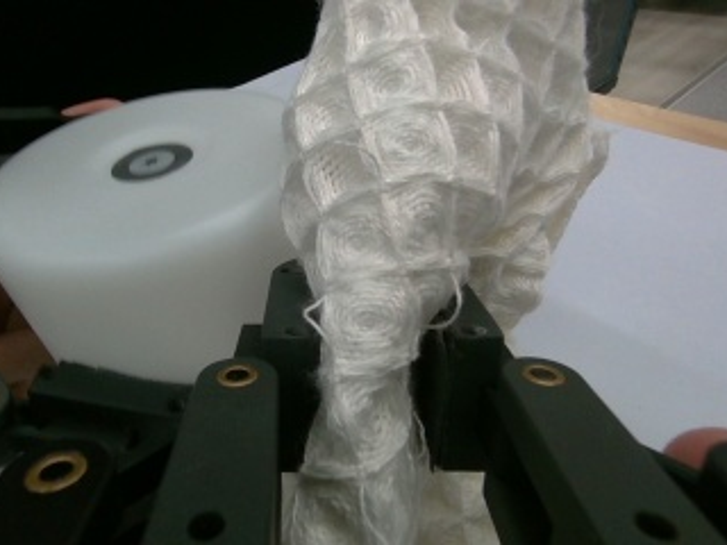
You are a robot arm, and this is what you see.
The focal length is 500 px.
Of the spot at (473,121) and the spot at (646,384), the one sitting further away is the spot at (646,384).
The 3D distance between the spot at (646,384) and the cloth at (430,171) comes to 0.19 metres.
The distance from the camera to the spot at (512,64) is 0.08 metres.
The estimated depth of the cloth at (430,171) from the camera is 0.07 metres.
In this image, the depth of the spot at (521,32) is roughly 0.08 metres.
Measured from the camera, the spot at (446,387) is 0.08 metres away.
The camera sees the spot at (228,373) at a depth of 0.07 metres.
Measured from the camera, the spot at (605,257) is 0.28 metres away.
